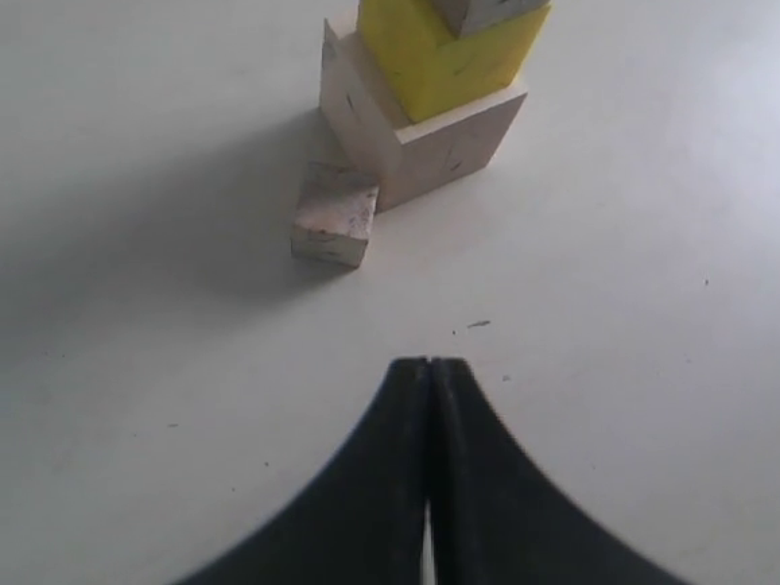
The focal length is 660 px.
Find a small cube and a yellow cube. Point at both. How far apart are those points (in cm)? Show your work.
Small cube: pixel (337, 204), depth ≈ 34.1 cm
Yellow cube: pixel (438, 72), depth ≈ 29.1 cm
Offset in the image plane ≈ 7.6 cm
Depth offset = 34.1 - 29.1 = 5.0 cm
Straight-line distance = sqrt(offset in the image plane^2 + depth offset^2) = sqrt(7.6^2 + 5.0^2) = 9.1 cm
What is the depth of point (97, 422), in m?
0.32
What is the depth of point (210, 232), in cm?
36.3
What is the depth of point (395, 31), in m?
0.30
